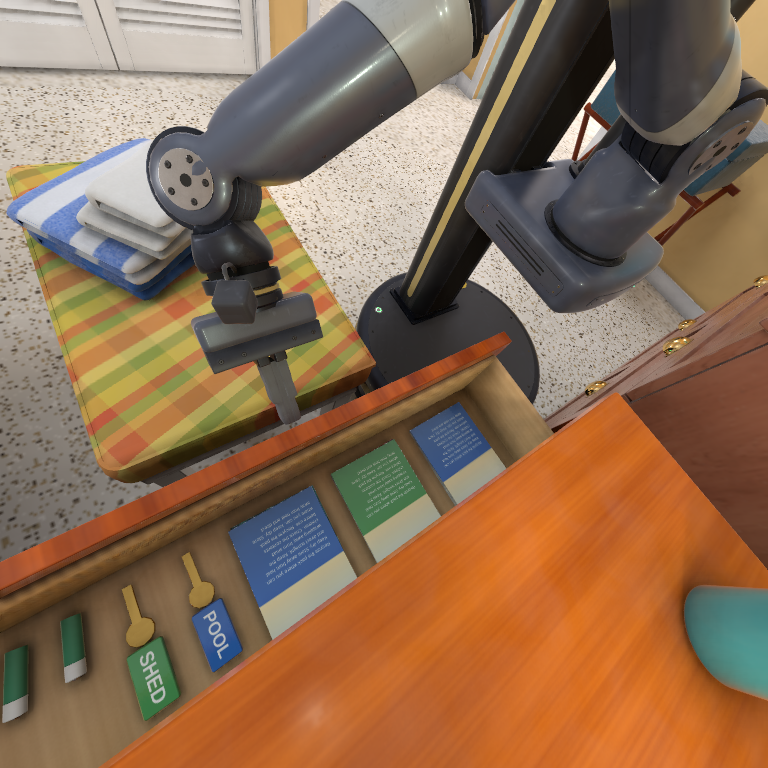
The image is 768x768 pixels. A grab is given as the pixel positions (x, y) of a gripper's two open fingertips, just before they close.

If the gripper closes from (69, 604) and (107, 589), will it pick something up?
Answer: No

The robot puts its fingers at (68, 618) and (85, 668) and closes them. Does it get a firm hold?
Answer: No

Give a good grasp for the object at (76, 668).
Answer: [[51, 657], [101, 635]]

